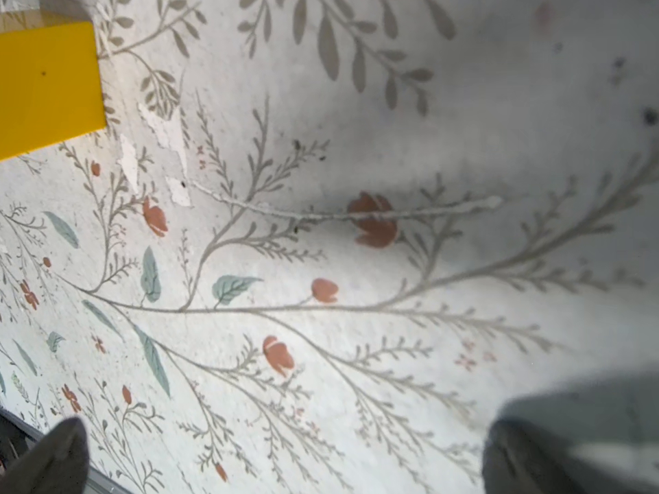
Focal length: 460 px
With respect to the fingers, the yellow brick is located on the left.
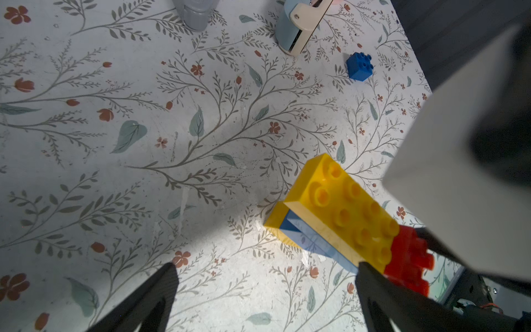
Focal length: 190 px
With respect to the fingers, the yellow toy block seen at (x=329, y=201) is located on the right.
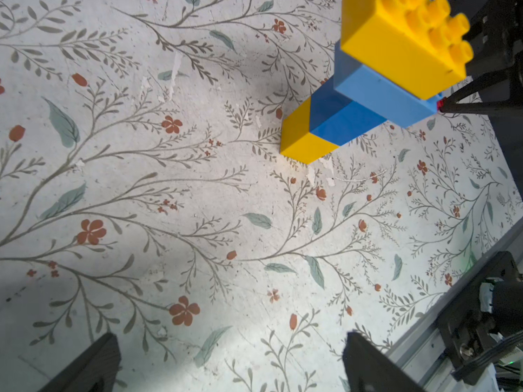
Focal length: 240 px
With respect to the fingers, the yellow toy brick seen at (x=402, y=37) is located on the right.
